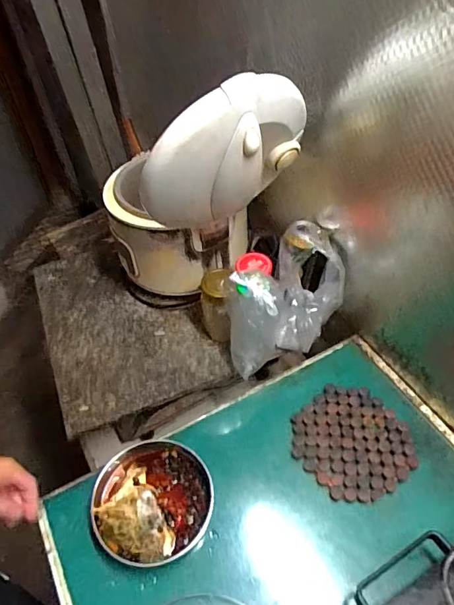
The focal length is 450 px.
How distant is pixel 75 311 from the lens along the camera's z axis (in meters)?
0.909

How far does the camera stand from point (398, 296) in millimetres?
782

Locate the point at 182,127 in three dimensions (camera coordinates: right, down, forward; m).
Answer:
(-0.052, -0.204, 0.522)

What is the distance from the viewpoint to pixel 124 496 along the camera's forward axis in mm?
613

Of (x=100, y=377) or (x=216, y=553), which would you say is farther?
(x=100, y=377)

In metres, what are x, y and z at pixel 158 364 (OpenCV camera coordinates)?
(-0.124, 0.112, 0.814)

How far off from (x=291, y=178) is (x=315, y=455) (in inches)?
19.57

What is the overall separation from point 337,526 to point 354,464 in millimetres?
89

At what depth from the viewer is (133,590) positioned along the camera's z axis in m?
0.569

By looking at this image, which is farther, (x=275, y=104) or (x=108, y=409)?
(x=108, y=409)

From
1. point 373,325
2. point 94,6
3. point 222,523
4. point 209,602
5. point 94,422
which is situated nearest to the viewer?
point 209,602

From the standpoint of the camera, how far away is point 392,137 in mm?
726

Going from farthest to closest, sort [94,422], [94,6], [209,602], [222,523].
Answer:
[94,6], [94,422], [222,523], [209,602]

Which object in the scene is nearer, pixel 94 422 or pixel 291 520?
pixel 291 520

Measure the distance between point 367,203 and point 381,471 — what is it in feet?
1.605

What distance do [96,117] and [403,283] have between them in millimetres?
1294

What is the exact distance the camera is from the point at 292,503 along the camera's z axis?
2.103 ft

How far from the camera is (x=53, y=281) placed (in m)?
1.005

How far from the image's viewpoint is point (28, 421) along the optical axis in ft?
5.862

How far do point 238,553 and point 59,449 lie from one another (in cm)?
137.5

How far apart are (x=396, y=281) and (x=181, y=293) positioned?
0.400 metres

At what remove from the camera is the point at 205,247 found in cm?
83.0

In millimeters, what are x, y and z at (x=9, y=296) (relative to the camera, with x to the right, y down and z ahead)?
(-989, -26, 2034)
